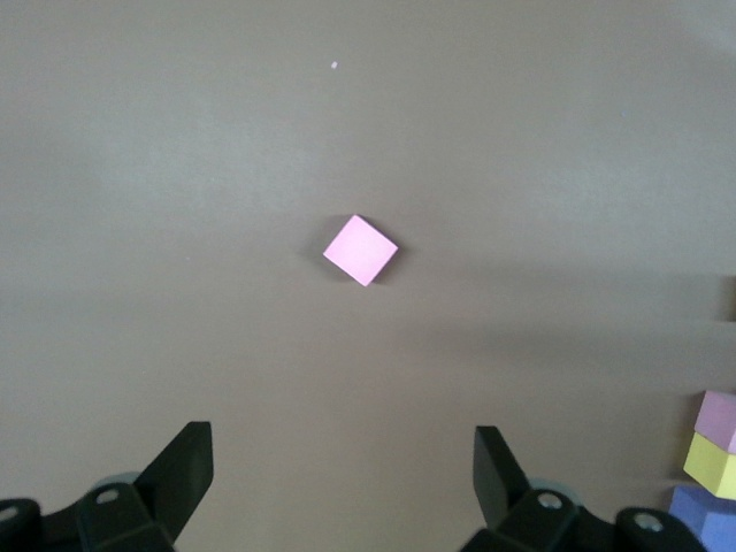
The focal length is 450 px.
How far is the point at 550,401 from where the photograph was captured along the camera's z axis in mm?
609

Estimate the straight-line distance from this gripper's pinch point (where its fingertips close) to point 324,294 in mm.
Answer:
430

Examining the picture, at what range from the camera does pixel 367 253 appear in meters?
0.520

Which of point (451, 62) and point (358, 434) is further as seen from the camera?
point (358, 434)

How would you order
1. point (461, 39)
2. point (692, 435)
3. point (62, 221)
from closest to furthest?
point (461, 39) < point (62, 221) < point (692, 435)

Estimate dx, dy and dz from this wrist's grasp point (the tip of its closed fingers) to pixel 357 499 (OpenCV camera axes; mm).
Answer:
(-10, 250, 470)

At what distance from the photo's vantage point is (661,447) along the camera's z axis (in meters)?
0.618

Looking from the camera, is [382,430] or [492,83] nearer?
[492,83]

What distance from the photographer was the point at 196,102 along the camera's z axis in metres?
0.553

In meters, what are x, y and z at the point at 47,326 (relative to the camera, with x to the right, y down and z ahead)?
(-0.440, 0.061, 0.600)

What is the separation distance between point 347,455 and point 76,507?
561mm

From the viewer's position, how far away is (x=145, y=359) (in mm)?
606

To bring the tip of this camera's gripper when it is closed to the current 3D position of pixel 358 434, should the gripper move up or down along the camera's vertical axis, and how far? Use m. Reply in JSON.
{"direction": "down", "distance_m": 0.151}

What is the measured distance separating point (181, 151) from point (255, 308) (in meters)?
0.222

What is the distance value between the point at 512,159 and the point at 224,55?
379 mm

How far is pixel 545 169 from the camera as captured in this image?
561 millimetres

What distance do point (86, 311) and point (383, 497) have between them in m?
0.484

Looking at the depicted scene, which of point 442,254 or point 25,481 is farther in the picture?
point 25,481

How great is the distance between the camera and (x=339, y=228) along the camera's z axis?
57.5 centimetres

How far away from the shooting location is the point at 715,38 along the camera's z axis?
537mm

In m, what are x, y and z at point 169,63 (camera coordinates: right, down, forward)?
(-0.250, -0.268, 0.546)

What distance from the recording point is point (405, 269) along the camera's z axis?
0.582 meters

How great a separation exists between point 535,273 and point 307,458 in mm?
402

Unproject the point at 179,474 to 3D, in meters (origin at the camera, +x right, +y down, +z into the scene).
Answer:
(-0.054, 0.055, 0.125)

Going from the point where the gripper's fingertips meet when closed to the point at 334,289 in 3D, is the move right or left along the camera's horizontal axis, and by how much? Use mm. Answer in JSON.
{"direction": "left", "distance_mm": 39}

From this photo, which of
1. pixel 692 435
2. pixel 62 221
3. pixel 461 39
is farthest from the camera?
pixel 692 435

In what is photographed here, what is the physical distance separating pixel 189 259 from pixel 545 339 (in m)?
0.485
